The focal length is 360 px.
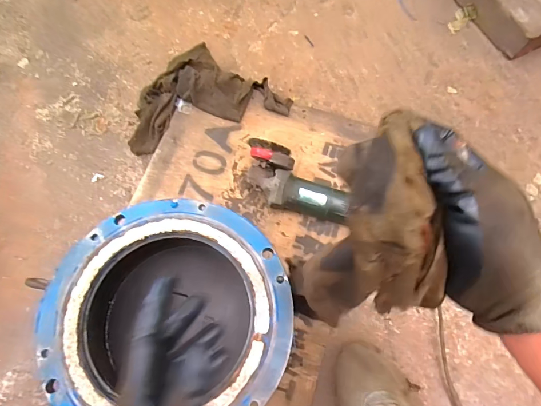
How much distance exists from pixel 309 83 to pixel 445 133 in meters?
0.625

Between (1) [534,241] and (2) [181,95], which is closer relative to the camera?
(1) [534,241]

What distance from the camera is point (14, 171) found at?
77.2 centimetres

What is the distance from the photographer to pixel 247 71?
87.7 centimetres

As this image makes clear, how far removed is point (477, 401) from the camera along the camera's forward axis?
645mm

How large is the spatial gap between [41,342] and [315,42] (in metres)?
0.847

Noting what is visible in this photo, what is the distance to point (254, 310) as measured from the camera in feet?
1.724

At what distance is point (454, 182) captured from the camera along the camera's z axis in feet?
0.788

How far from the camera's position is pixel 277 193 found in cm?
67.5

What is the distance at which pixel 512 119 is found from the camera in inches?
33.10

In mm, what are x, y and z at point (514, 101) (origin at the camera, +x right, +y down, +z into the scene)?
(584, -243, 860)

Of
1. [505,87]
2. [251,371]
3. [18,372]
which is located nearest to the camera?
[251,371]

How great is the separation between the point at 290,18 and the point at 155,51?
0.358 metres

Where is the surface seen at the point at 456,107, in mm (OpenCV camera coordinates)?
(438, -225, 847)

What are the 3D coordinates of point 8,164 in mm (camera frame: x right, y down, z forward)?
(-569, -83, 781)

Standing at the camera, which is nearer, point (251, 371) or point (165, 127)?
point (251, 371)

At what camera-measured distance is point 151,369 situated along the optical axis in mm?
282

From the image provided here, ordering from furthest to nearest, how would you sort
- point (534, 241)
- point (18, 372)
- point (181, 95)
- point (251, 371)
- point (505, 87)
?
point (505, 87)
point (181, 95)
point (18, 372)
point (251, 371)
point (534, 241)

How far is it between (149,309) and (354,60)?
808mm

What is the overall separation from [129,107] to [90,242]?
414mm

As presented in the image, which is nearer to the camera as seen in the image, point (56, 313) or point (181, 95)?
point (56, 313)

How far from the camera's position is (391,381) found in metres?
0.593
